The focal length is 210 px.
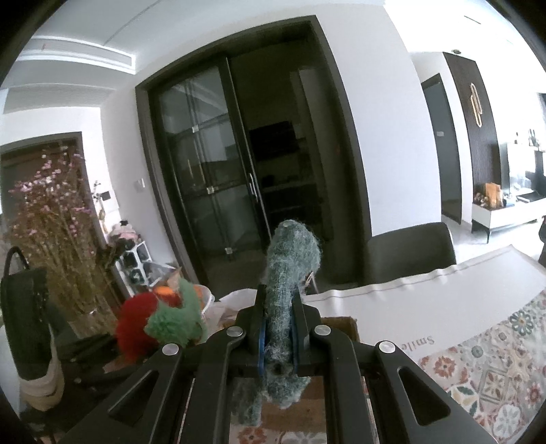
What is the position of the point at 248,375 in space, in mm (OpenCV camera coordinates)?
(-10, 51, 64)

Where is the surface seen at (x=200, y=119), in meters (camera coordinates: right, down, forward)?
(-0.578, -0.886, 1.358)

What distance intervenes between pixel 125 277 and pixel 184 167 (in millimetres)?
1176

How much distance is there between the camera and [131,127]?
51.72 inches

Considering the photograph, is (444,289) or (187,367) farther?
(444,289)

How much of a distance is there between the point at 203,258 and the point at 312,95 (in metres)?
1.60

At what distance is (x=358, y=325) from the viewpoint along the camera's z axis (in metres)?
0.45

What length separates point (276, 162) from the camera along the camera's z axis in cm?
151.4

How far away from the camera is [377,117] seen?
42.30 inches

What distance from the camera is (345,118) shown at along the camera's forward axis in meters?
1.11

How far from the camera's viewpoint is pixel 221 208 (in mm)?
1586

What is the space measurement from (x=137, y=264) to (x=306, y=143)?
5.610ft

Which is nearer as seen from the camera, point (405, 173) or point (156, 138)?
point (405, 173)

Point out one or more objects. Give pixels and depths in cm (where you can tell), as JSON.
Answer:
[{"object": "dark green knitted glove", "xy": [289, 273], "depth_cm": 10.3}, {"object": "floral tablecloth", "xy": [477, 369]}]

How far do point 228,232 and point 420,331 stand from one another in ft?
4.89

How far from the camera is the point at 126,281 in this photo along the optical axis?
160.9cm

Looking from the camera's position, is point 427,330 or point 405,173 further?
point 405,173

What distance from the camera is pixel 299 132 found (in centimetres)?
142.2
